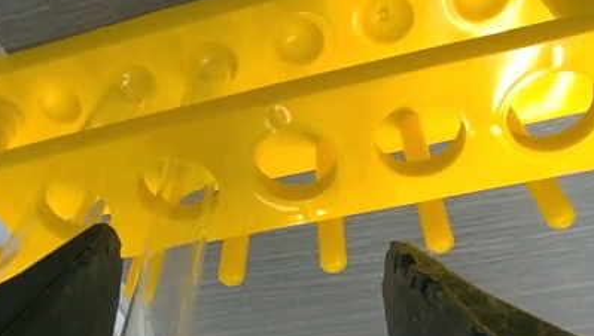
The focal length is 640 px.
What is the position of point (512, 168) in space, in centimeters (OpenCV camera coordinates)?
(5.4, 0.0, 16.4)

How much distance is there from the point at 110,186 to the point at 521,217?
19.2 cm

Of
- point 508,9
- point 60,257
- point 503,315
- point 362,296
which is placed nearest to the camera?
point 503,315

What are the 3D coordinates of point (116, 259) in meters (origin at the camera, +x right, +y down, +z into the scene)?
(-0.040, 0.020, 0.141)

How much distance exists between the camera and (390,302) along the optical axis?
0.14m

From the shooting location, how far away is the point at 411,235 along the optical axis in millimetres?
296

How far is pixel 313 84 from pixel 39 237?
0.08m

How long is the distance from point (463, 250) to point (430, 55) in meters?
0.17

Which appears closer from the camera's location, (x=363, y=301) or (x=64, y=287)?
(x=64, y=287)

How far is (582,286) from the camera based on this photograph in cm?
31.4

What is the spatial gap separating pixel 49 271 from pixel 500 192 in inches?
8.49

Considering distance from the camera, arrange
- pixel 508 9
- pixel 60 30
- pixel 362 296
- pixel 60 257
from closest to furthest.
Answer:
pixel 60 257
pixel 508 9
pixel 60 30
pixel 362 296

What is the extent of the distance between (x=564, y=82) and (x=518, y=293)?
0.18 metres

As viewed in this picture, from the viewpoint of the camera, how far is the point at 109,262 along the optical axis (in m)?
0.13

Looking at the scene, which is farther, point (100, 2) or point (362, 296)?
point (362, 296)

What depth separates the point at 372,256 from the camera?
0.996ft

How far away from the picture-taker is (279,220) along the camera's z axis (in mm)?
173

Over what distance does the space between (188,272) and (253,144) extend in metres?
0.04

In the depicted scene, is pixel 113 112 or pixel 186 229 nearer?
pixel 186 229

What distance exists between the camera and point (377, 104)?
0.15 metres

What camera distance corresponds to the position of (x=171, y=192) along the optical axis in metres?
0.17

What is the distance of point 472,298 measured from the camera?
0.343 ft

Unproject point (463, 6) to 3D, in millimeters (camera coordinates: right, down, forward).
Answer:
(56, -54, 220)
